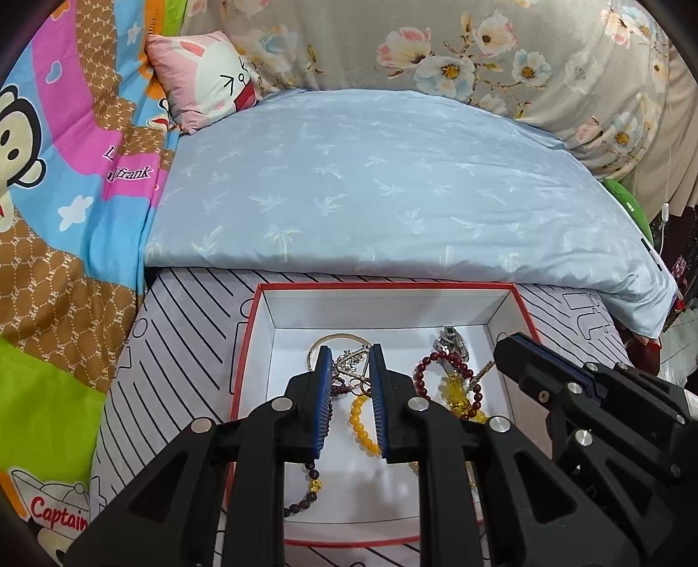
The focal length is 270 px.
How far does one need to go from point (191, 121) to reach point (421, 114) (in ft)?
2.143

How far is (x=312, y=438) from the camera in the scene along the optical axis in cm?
6.8

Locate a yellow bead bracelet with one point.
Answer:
[360,428]

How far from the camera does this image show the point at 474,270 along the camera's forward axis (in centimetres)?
27.6

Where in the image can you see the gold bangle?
[334, 336]

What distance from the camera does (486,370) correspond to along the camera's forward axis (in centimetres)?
20.5

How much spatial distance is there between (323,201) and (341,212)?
0.033 meters

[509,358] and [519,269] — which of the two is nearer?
[509,358]

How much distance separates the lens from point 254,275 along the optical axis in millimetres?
289

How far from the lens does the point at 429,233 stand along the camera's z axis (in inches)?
11.82

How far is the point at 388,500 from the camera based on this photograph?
0.499 ft

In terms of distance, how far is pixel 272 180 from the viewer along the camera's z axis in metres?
0.361

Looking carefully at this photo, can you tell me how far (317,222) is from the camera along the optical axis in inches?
11.85

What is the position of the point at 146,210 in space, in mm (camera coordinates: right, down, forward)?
(-286, -102, 289)

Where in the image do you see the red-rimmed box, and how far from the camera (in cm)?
(502, 314), 23.4 cm

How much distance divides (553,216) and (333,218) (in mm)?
401

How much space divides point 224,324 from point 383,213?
0.221m

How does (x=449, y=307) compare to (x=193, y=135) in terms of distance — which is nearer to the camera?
(x=449, y=307)

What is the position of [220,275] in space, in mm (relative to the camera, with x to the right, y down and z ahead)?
(-150, -9, 288)

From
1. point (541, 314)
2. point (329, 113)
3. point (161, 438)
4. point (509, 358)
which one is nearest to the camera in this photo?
point (509, 358)
